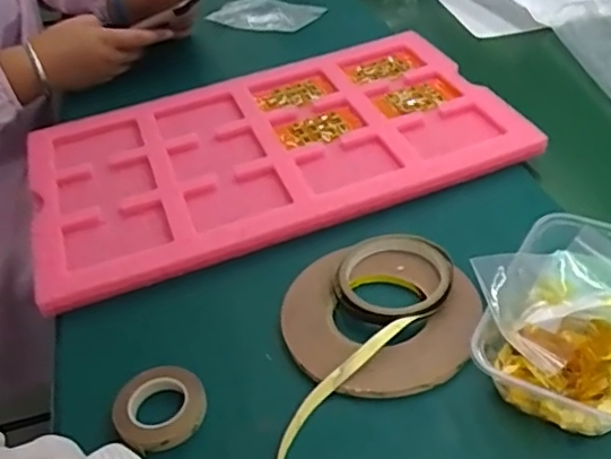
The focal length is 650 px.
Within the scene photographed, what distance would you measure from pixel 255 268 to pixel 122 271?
11.6 centimetres

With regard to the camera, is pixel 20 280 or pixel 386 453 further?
pixel 20 280

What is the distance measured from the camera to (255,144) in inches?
28.17

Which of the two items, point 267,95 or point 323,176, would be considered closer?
point 323,176

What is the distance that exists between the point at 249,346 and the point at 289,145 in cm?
27.3

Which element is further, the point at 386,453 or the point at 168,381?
the point at 168,381

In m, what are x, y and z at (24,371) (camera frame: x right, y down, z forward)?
(-0.493, 0.249, 1.160)

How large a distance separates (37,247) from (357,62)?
0.441 meters

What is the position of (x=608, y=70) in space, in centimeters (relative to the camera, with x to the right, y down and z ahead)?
(35.2, -18.5, 74.8)

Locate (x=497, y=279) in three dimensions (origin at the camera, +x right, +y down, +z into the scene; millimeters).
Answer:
(136, 36, 458)

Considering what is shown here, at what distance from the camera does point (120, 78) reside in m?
0.911

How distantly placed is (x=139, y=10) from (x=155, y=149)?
40.3 cm

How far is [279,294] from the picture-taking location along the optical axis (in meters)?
0.540

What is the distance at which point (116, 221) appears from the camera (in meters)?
0.647

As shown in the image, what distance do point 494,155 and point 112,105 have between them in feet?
1.618

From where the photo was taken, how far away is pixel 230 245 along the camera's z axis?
1.914ft

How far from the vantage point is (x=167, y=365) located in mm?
492

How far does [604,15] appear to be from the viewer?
0.860 metres

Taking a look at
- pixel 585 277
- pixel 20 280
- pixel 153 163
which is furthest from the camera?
pixel 20 280

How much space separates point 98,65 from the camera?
932 millimetres

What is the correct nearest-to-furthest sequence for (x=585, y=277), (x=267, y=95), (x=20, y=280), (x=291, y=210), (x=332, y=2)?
(x=585, y=277) → (x=291, y=210) → (x=267, y=95) → (x=20, y=280) → (x=332, y=2)

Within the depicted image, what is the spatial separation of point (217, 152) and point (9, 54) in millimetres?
329

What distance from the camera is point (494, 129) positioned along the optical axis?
2.141 ft
